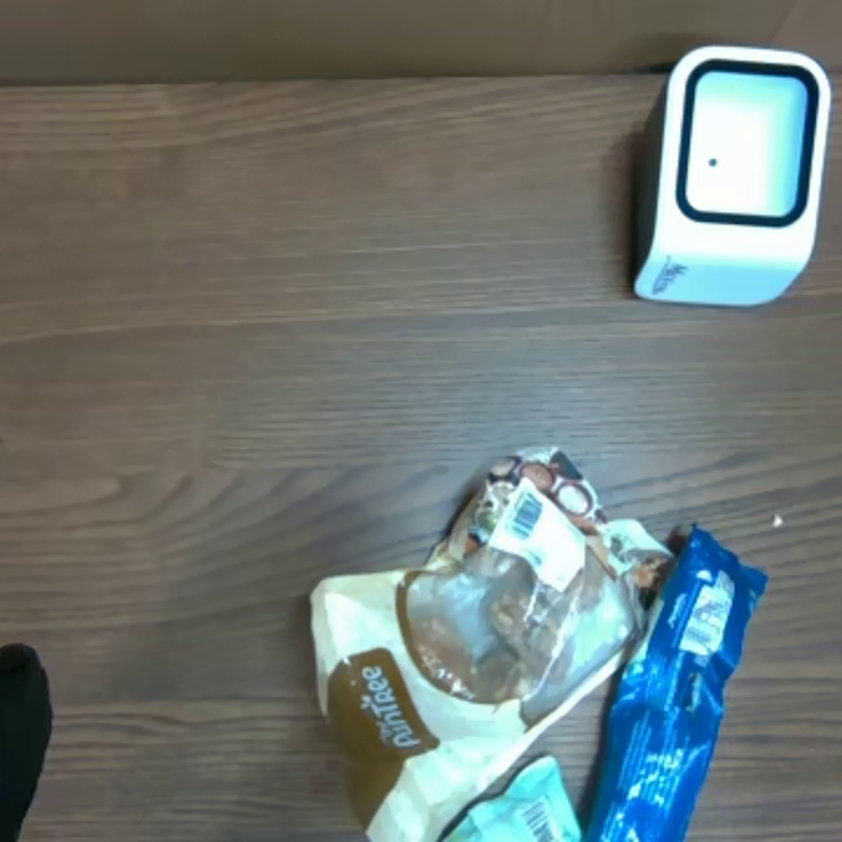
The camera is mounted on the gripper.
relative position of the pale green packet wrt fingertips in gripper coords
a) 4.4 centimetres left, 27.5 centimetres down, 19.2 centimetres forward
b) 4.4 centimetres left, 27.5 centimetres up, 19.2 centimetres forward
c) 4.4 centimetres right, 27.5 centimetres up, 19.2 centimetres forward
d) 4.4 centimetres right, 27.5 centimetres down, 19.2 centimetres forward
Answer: d
